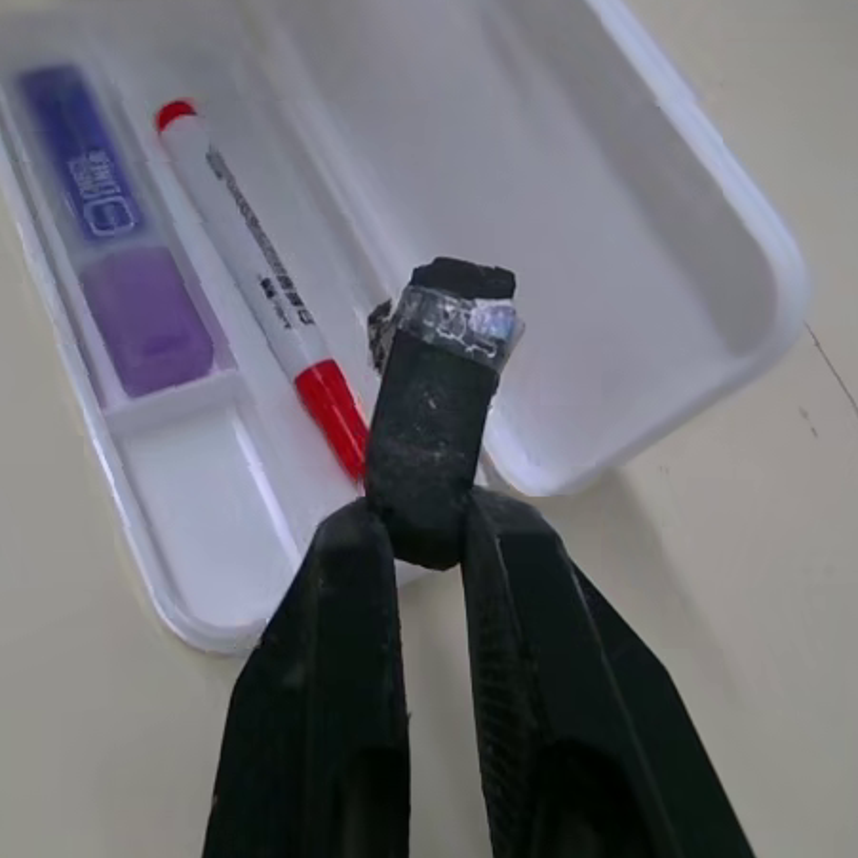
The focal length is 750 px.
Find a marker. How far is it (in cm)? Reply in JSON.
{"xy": [253, 263], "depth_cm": 23.5}
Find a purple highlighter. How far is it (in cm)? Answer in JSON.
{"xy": [149, 320], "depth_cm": 20.3}
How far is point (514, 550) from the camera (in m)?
0.080
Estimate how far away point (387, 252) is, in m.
0.246
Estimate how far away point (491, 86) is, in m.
0.189
